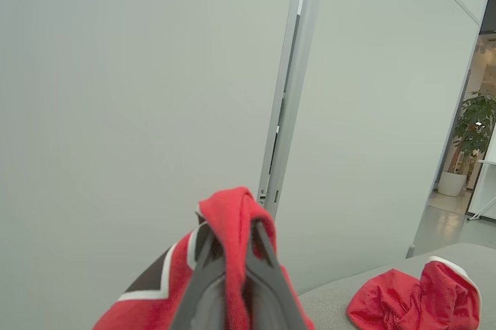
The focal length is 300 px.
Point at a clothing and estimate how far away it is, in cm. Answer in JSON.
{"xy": [410, 311], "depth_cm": 47.1}
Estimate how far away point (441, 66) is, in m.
1.114
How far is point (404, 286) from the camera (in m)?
0.523
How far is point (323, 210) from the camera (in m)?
0.967
